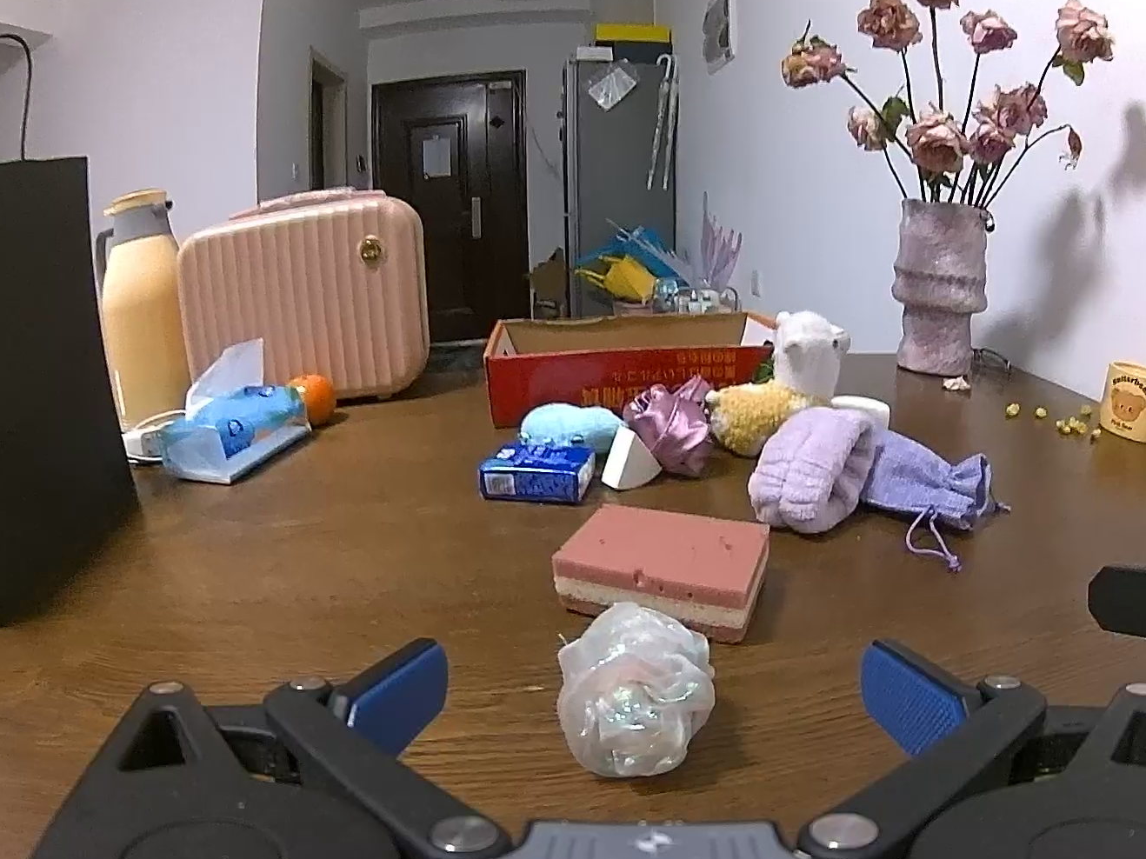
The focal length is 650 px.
Once the picture is given a quarter turn to the right, is the lilac plush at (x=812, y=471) positioned lower or higher than the yellow bottle at (x=140, y=310)?
Lower

Is there more horizontal room between the pink ribbed case at (x=323, y=275) and the right edge of the photo than between it and the left edge?
Yes

Seen from the camera, is the motion right or left when the hand shifts sideways from where the yellow bottle at (x=140, y=310) is to where the lilac plush is?
Right

If the lilac plush were picked up and set down right beside the yellow bottle at (x=140, y=310), would it have moved mostly toward the camera or away from the camera?
Away from the camera

If a photographer sorted just the yellow bottle at (x=140, y=310) and the lilac plush into near and far layers, would the yellow bottle at (x=140, y=310) go in the background or the foreground?
The background

